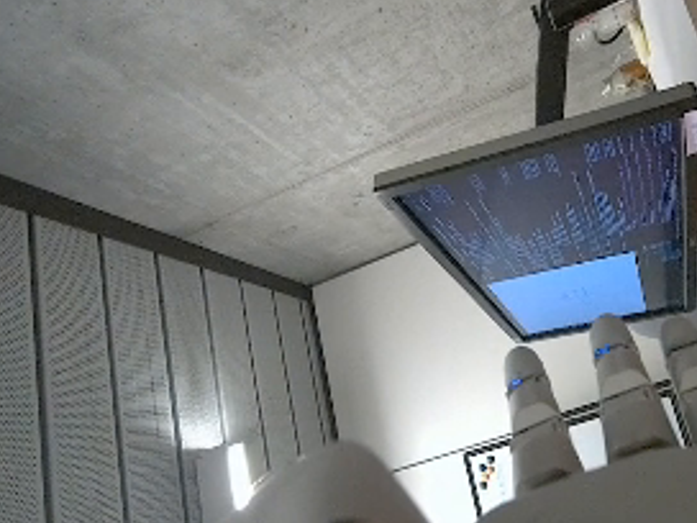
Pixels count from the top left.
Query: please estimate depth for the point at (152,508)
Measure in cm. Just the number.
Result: 172.5
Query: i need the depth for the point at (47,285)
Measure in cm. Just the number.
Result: 174.1
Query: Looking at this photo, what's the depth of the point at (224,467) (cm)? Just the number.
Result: 187.7
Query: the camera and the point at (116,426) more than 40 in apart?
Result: yes
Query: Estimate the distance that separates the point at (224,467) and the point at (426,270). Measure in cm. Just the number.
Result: 112.6
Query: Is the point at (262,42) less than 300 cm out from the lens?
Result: yes
